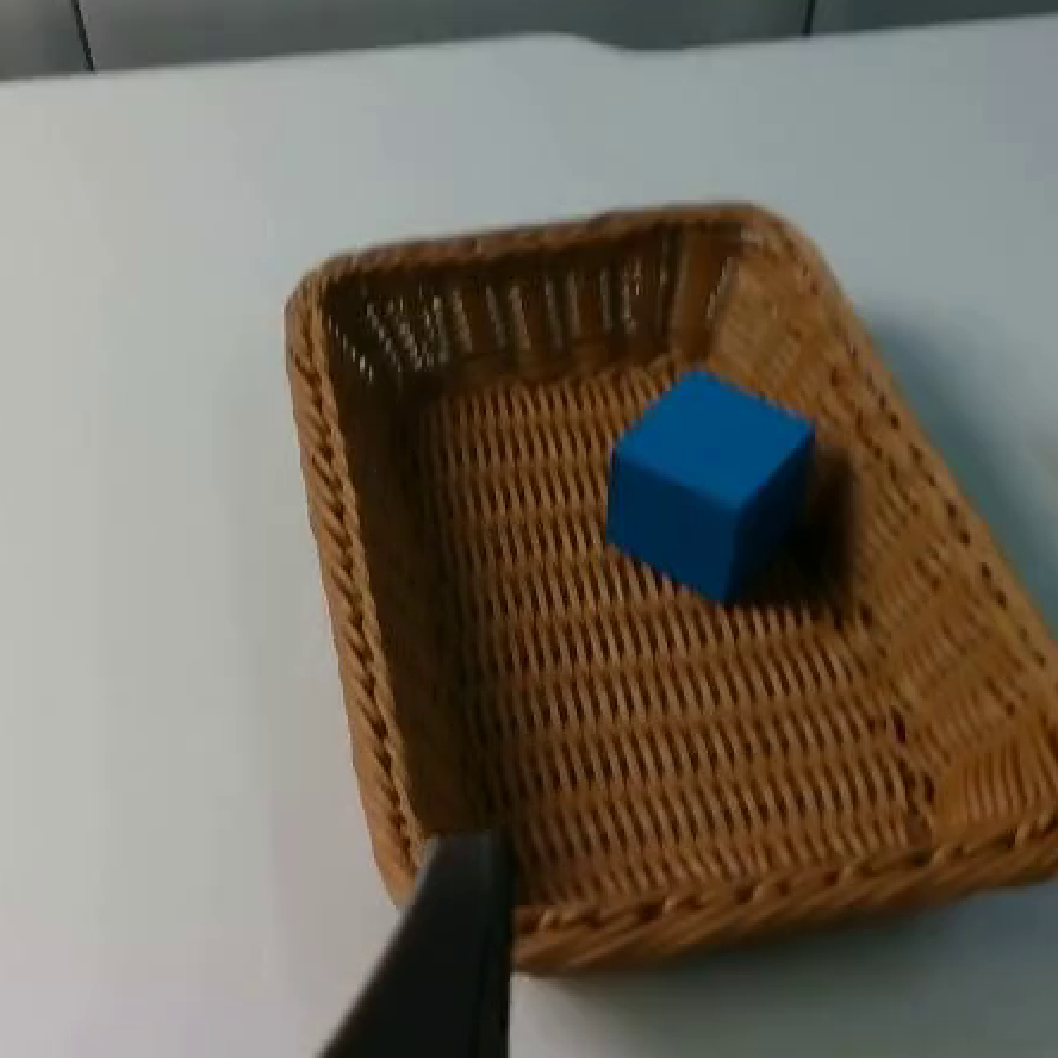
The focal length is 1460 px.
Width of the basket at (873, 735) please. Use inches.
7.8
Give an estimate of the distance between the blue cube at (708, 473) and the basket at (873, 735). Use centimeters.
9.7
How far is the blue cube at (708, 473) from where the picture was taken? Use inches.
18.4
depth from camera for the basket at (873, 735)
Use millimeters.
462
